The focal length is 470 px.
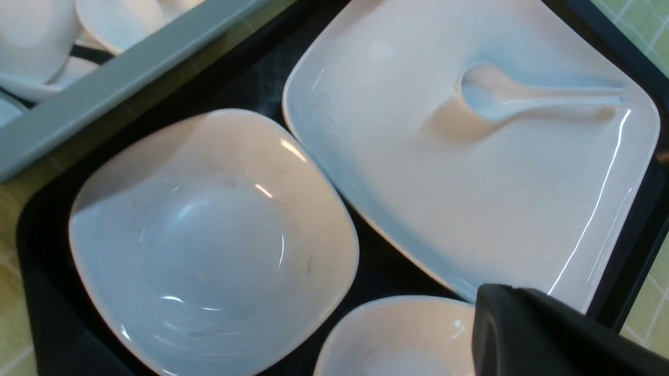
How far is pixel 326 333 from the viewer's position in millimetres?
253

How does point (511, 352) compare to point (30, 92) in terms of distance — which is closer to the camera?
point (511, 352)

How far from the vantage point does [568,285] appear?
0.301 meters

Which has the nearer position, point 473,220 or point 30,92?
point 30,92

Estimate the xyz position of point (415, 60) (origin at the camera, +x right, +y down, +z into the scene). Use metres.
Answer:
(0.053, -0.090, 0.321)

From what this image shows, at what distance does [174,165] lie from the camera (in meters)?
0.242

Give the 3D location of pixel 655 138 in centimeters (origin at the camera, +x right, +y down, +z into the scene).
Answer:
(23.6, -4.1, 35.2)

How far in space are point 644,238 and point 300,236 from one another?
26.0 centimetres

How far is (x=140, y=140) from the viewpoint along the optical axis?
0.757 feet

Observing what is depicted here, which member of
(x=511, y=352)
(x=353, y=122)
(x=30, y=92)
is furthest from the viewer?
(x=353, y=122)

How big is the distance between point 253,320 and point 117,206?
86 millimetres

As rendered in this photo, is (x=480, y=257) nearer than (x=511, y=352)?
No

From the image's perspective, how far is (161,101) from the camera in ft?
0.853

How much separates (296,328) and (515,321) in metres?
0.157

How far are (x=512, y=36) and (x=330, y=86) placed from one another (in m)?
0.157

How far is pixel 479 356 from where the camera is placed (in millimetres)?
108

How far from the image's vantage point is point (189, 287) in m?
0.236

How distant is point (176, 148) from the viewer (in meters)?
0.240

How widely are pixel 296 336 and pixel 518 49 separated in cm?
26.4

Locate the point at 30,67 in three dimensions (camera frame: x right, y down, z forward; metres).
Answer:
(-0.140, -0.058, 0.216)

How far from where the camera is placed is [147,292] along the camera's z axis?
22.6cm

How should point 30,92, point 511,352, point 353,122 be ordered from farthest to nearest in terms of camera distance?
point 353,122
point 30,92
point 511,352

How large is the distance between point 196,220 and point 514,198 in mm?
202
